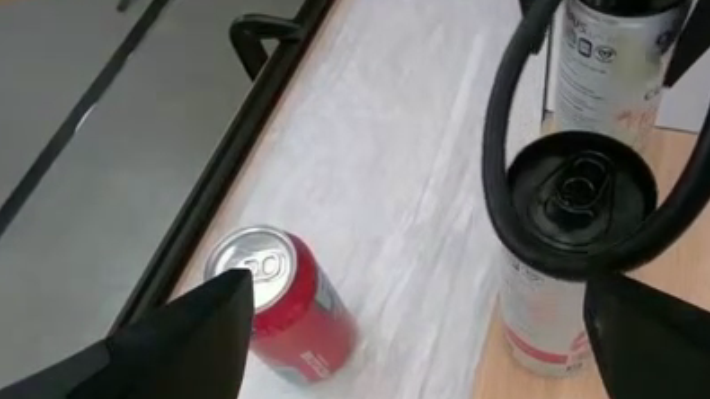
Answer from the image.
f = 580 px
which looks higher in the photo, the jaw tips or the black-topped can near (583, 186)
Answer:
The black-topped can near (583, 186).
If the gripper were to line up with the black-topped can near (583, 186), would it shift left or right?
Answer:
Right.
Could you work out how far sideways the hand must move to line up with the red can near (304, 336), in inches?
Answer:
Left by 2 in.
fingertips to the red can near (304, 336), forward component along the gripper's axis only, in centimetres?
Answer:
19 cm.
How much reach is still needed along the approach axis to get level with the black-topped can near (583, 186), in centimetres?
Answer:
11 cm.
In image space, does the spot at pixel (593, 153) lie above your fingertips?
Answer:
Yes.
